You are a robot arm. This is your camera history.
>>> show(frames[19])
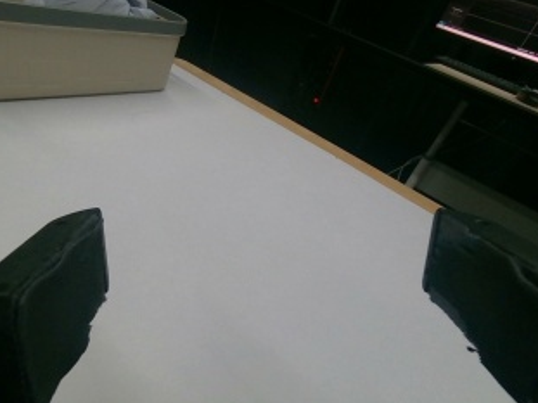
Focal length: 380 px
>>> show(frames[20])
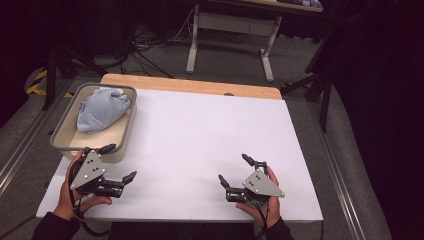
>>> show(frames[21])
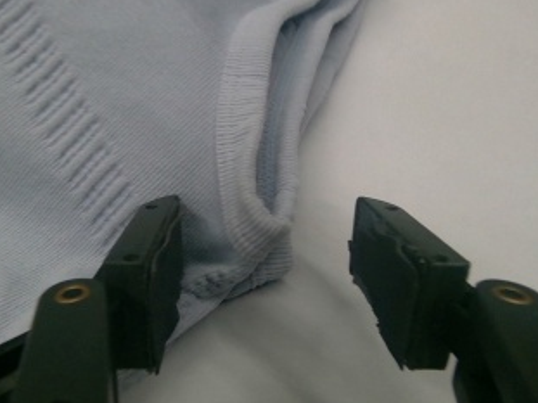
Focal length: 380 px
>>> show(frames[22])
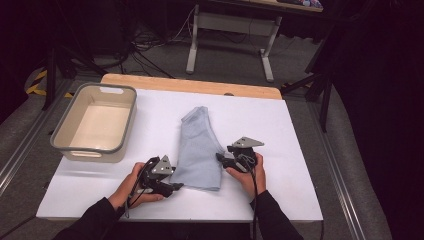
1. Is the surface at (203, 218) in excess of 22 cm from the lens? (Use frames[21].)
No
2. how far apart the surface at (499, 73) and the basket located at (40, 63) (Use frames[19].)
Roughly 158.6 cm
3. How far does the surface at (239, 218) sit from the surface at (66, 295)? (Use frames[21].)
Roughly 3.9 cm
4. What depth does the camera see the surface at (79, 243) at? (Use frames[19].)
Roughly 7.2 cm
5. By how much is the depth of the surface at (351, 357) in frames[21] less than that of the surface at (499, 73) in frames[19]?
135.3 cm
